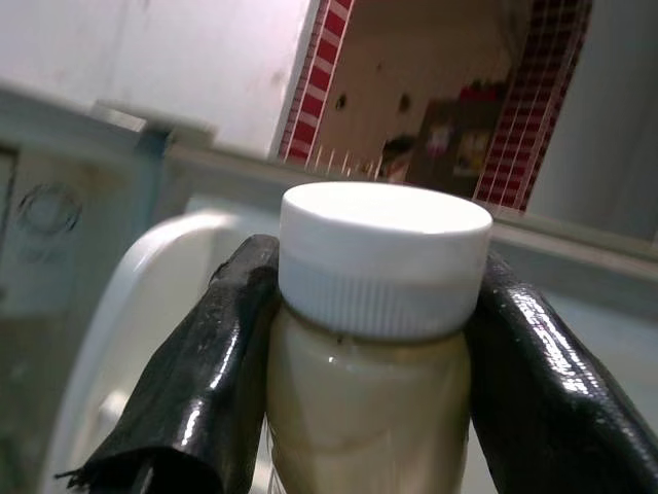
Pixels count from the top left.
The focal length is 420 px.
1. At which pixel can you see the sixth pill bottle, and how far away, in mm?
no sixth pill bottle in view
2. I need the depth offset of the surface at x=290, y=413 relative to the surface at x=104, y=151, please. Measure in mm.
-206 millimeters
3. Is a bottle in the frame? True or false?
true
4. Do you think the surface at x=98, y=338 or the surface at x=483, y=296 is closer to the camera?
the surface at x=483, y=296
